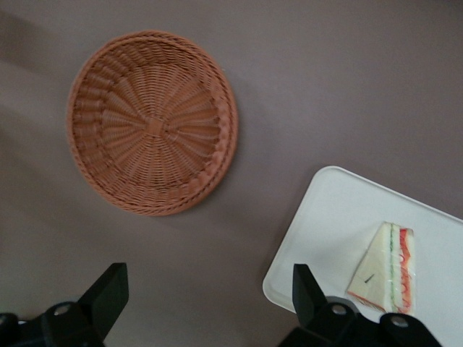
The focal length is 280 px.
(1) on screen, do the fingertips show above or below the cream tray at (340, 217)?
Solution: below
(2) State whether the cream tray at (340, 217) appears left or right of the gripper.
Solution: right
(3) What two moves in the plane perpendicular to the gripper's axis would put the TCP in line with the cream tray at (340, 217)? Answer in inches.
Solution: 7.6 inches right, 2.6 inches down
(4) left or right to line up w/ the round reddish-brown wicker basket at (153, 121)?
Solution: left
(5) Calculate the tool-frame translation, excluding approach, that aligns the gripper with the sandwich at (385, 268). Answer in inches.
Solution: 9.5 inches right, 4.9 inches down
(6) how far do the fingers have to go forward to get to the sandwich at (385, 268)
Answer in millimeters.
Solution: roughly 235 millimeters
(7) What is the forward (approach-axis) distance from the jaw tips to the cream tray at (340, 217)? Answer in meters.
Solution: roughly 0.299 meters
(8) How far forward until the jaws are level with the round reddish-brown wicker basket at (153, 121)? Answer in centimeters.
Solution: roughly 34.4 centimeters
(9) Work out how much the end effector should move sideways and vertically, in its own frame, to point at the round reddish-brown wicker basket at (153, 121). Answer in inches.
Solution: 4.9 inches left, 3.7 inches up
